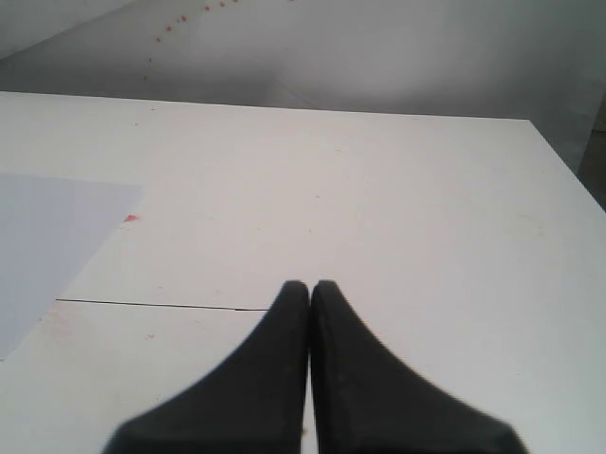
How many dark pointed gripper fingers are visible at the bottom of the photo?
Two fingers
Next: depth of the surface at [315, 133] minus depth of the point at [47, 241].
0.191 m
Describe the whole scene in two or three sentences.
A dark gripper reaches in from the bottom of the view over a pale, mostly bare tabletop. A flat grey area lies at the left side, and a blurry grey backdrop is behind the table. Nothing is being held.
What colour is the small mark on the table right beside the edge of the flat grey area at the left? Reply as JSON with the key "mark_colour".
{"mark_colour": "red"}
Could you estimate how far the surface at [442, 29] is from the camera?
0.636 m
